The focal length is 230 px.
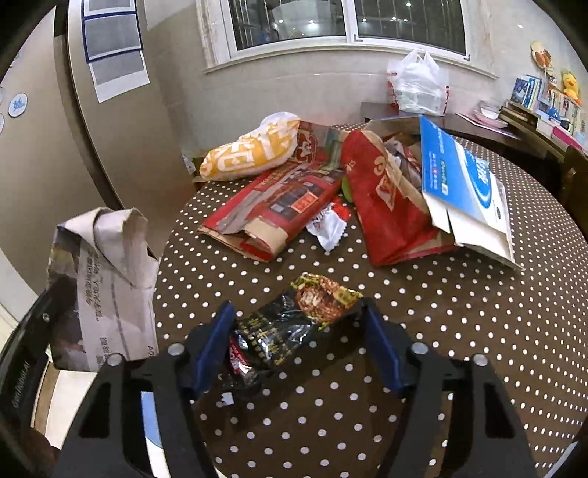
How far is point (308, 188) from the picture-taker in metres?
0.19

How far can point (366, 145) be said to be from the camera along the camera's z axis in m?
0.17

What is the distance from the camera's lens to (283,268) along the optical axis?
15.5 centimetres

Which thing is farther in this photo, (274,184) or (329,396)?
(274,184)

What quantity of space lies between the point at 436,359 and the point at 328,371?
57 mm

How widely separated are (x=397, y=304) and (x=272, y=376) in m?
0.08

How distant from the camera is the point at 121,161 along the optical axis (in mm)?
602

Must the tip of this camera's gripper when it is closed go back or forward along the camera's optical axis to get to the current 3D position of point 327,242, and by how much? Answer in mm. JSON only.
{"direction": "forward", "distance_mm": 20}

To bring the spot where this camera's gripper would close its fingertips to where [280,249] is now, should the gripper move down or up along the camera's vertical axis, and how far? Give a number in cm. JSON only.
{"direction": "up", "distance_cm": 3.5}

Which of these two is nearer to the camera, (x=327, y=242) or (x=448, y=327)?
(x=448, y=327)

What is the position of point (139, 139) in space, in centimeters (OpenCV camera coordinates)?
(-61.9, -42.3, 66.0)

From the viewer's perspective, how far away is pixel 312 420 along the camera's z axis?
8.4 cm

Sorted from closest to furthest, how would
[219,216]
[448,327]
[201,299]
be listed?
1. [448,327]
2. [201,299]
3. [219,216]

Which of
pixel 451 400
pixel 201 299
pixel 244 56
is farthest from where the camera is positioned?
pixel 244 56

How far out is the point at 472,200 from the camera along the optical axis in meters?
0.12

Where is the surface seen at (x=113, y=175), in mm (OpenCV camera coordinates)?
(-645, -251, 576)

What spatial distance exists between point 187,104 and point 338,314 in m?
1.50

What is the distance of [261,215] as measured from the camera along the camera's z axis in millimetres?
163

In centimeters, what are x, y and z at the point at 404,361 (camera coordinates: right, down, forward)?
(3.9, 4.1, 6.7)

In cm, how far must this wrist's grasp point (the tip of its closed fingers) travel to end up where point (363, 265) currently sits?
5.4

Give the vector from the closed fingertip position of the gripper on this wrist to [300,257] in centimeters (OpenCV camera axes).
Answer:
(0.2, -2.9, 3.2)

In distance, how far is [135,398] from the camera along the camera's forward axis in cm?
5.1

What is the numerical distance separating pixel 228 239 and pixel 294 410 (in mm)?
130

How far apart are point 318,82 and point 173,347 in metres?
1.21

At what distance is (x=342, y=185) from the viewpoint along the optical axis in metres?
0.20

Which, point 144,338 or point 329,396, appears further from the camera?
point 144,338

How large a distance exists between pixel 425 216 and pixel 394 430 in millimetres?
114
